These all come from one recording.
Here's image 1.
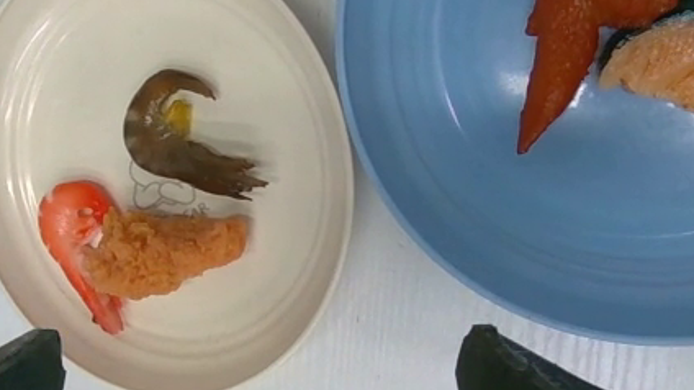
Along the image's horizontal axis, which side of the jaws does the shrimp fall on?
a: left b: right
a

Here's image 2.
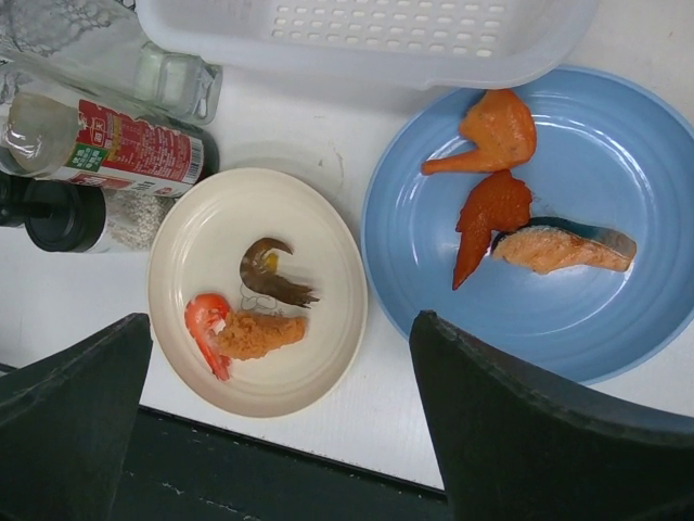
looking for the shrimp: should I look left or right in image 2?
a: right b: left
b

